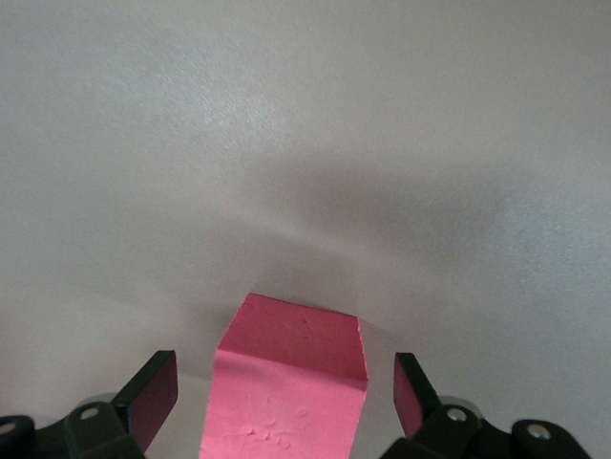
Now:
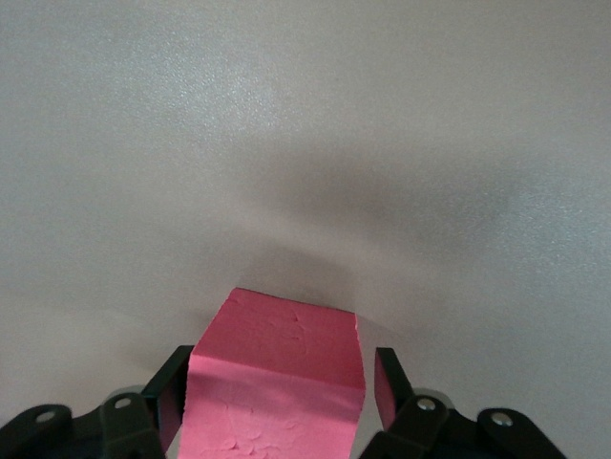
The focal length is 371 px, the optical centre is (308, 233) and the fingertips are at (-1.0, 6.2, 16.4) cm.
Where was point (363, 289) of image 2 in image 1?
[365, 295]
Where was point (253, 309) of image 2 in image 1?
[267, 312]
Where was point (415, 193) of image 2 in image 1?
[412, 210]
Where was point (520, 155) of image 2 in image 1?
[505, 177]
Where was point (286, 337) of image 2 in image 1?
[297, 336]
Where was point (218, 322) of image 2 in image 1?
[237, 323]
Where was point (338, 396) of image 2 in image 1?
[344, 387]
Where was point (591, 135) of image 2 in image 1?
[567, 160]
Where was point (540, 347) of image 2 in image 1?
[525, 349]
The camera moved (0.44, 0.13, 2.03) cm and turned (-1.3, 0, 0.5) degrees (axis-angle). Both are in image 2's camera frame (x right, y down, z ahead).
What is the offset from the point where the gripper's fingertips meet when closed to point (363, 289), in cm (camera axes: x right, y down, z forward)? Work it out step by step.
In image 1: (365, 295)
Lens distortion: small
Corrected for the turn = (365, 295) rotated by (1.3, 0, -0.5) degrees = (365, 286)
Disparity in y = 286 − 289 = -3 px, too small to triangulate
Estimated depth ≈ 17.8 cm
Right of the camera = (x − centre x) × depth ÷ focal length = (363 − 308) × 17.8 ÷ 371 = 2.6 cm
Down from the camera = (y − centre y) × depth ÷ focal length = (289 − 233) × 17.8 ÷ 371 = 2.7 cm
From the fingertips = (right, down, depth) − fingertips = (2.6, 2.7, 17.8) − (-1.0, 6.2, 16.4) = (3.6, -3.5, 1.4) cm
Between the fingers? no
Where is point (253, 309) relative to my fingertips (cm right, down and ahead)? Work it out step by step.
In image 1: (267, 312)
Lens distortion: small
Corrected for the turn = (267, 312) rotated by (1.3, 0, -0.5) degrees = (268, 304)
Disparity in x = 268 − 253 = 15 px
Pixels from centre = 268 − 308 = -40 px
Depth = (focal length × move right − pixels from centre × move ahead) ÷ disparity = (371 × 0.44 − (-40) × 2.03) ÷ 15 = (163.24 − (-81.2)) ÷ 15 = 244.44 ÷ 15 = 16.3 cm
Right of the camera = (x − centre x) × depth ÷ focal length = (253 − 308) × 16.3 ÷ 371 = -2.4 cm
Down from the camera = (y − centre y) × depth ÷ focal length = (309 − 233) × 16.3 ÷ 371 = 3.3 cm
From the fingertips = (right, down, depth) − fingertips = (-2.4, 3.3, 16.3) − (-1.0, 6.2, 16.4) = (-1.4, -2.9, -0.1) cm
Between the fingers? no
